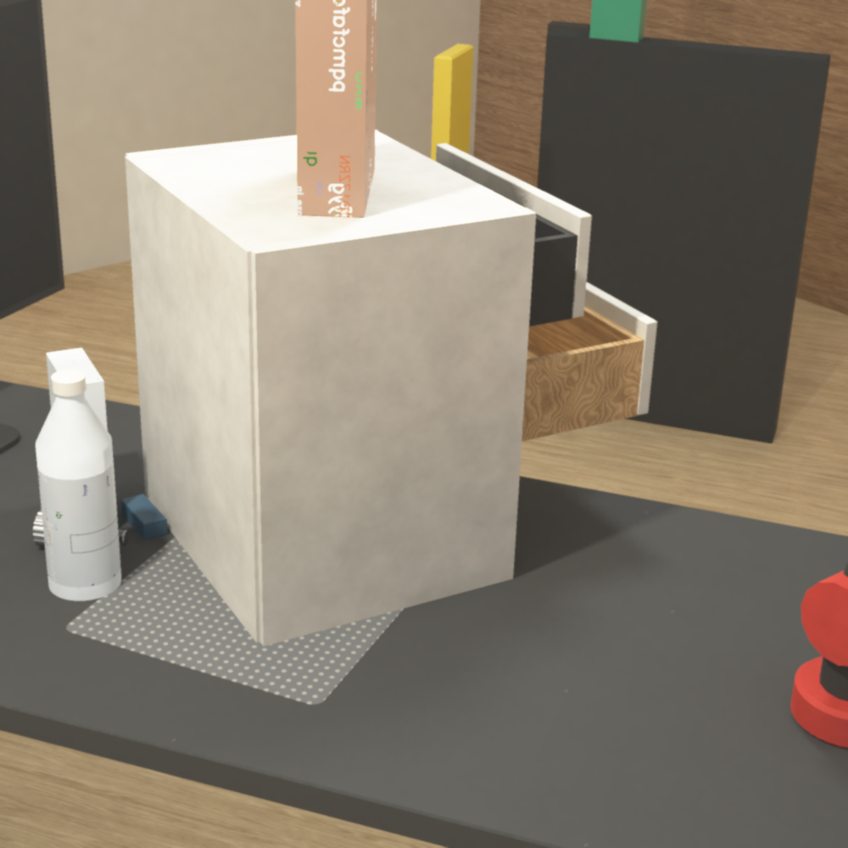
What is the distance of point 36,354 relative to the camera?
392.4cm

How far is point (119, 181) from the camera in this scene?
4485 millimetres

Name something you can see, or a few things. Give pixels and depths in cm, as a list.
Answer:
- bottle (77, 495): 136.0 cm

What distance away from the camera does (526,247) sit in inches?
51.73

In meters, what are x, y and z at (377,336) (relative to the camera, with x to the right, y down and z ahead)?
(-0.040, -0.075, 1.275)

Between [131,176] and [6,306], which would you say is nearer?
[131,176]

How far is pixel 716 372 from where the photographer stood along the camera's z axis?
3.530 meters

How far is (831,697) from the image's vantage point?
4.079 feet

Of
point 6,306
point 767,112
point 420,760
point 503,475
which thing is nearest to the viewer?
point 420,760

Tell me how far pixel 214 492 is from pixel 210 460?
31mm

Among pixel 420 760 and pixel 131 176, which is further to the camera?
pixel 131 176

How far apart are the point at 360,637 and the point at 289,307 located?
12.97 inches

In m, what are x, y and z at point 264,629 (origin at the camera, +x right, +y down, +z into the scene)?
(-0.144, 0.185, 1.341)

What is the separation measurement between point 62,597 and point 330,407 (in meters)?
0.343

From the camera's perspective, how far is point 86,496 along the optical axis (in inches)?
53.66

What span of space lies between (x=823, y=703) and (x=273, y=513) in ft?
1.614

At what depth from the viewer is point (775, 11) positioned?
4266mm

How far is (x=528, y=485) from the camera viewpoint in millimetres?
1646
